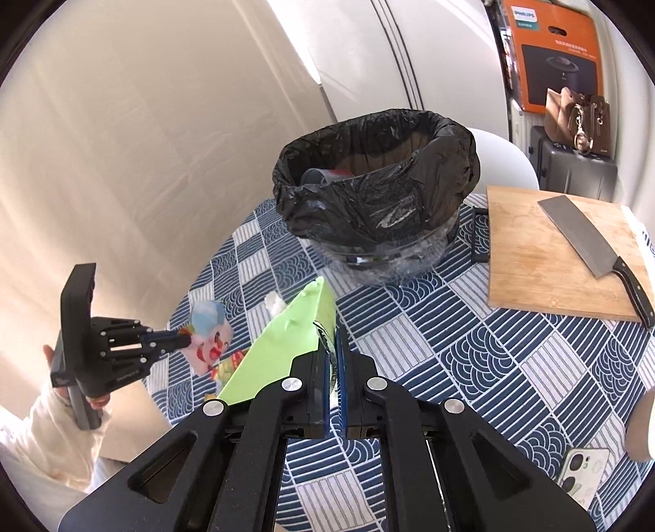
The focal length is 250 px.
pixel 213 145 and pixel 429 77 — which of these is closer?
pixel 213 145

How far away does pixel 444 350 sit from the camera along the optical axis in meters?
0.27

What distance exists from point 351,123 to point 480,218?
26.9cm

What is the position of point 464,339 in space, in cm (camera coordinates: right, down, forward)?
(16.4, 8.0, 26.2)

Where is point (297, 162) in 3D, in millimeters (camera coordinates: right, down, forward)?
(-45, -167, 357)

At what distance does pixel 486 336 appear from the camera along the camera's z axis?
0.25m

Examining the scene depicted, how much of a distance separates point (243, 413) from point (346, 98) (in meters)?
1.53

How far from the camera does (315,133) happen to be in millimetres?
367

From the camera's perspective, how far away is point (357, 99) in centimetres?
116.8

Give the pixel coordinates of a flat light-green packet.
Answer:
(287,340)

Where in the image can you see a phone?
(581, 471)

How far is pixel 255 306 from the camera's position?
17.00 inches

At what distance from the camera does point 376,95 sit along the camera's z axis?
1.11 metres

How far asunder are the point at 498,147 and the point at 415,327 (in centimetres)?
43.9

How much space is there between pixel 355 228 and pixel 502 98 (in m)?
1.29

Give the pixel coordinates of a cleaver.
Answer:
(590, 242)

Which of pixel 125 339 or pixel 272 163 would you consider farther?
pixel 272 163

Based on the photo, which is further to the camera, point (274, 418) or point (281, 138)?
point (281, 138)

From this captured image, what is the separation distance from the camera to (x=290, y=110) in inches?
40.05

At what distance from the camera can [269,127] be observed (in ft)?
3.07

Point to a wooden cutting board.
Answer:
(545, 254)
